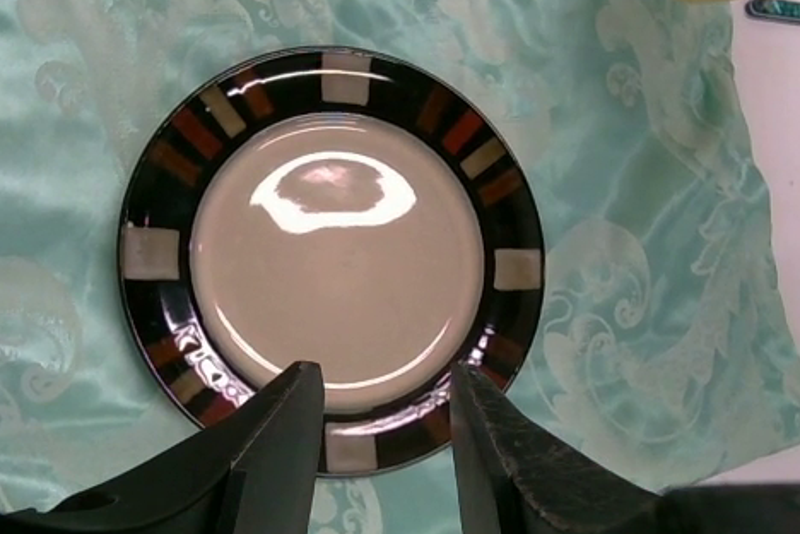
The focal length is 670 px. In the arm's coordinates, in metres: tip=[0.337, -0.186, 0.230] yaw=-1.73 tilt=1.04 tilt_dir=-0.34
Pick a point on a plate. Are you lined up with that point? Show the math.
Plate: at (329, 211)
Going straight down, the gripper lands at: (280, 381)
Offset right in the picture ≈ 0.023 m
Offset up in the picture ≈ 0.091 m
Picture right, in the arm's axes = (cos(yaw), sin(yaw)) = (cos(-1.73), sin(-1.73)) = (-0.159, -0.987)
Picture up, in the arm's axes = (-sin(yaw), cos(yaw)) = (0.987, -0.159)
Move = offset right * picture right + offset up * picture up = 0.023 * (-0.159, -0.987) + 0.091 * (0.987, -0.159) = (0.086, -0.037) m
Target = tip + move = (0.337, -0.186) + (0.086, -0.037) = (0.423, -0.223) m
Length of the move = sqrt(0.086^2 + (-0.037)^2) = 0.094 m
Lined up (within 0.02 m)? 0.094 >= 0.02, so no
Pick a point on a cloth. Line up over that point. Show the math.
Cloth: at (36, 26)
Going straight down, the gripper lands at: (280, 381)
Offset right in the picture ≈ -0.125 m
Offset up in the picture ≈ 0.173 m
Picture right, in the arm's axes = (cos(yaw), sin(yaw)) = (cos(-1.73), sin(-1.73)) = (-0.159, -0.987)
Picture up, in the arm's axes = (-sin(yaw), cos(yaw)) = (0.987, -0.159)
Move = offset right * picture right + offset up * picture up = -0.125 * (-0.159, -0.987) + 0.173 * (0.987, -0.159) = (0.191, 0.096) m
Target = tip + move = (0.337, -0.186) + (0.191, 0.096) = (0.528, -0.090) m
Length of the move = sqrt(0.191^2 + 0.096^2) = 0.214 m
Lined up to begin with (within 0.02 m)? 0.214 >= 0.02, so no
